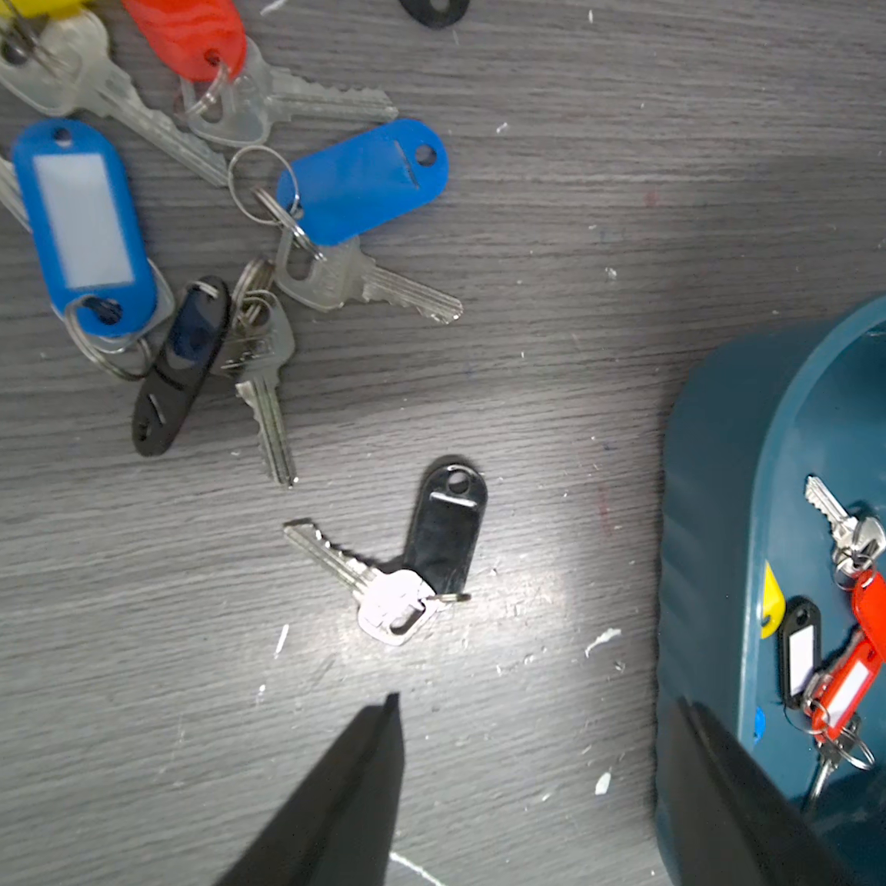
If you swept your gaze across the photo from one side edge to the other, which edge, left or right, should you start from to reach the red tag @ (195, 30) as late as possible? right
With left and right reversed by mistake, which of the blue tag @ (380, 174) or the red tag @ (195, 30) would be picked as 'the one on the right'? the red tag
Would a small move of the gripper to the camera's left take it farther from the key @ (88, 84)? no
To avoid crossing, the arm entering from the image's right edge should take which object, the blue tag @ (380, 174) or the key @ (88, 84)? the blue tag
Measuring distance in pixels from the image's bottom edge, which of the blue tag @ (380, 174) or the red tag @ (195, 30) is farther? the red tag
